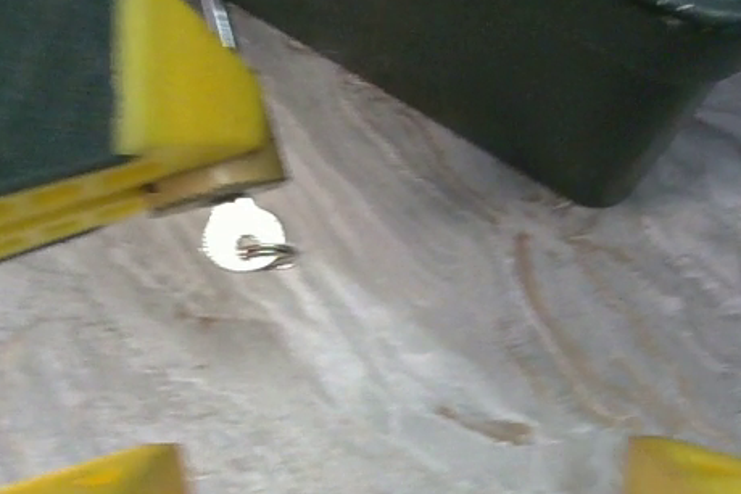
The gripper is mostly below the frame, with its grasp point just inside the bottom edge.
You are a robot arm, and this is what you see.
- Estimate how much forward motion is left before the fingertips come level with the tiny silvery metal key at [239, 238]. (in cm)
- Roughly 8.5 cm ahead of the tips.
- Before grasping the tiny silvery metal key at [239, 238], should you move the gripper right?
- no
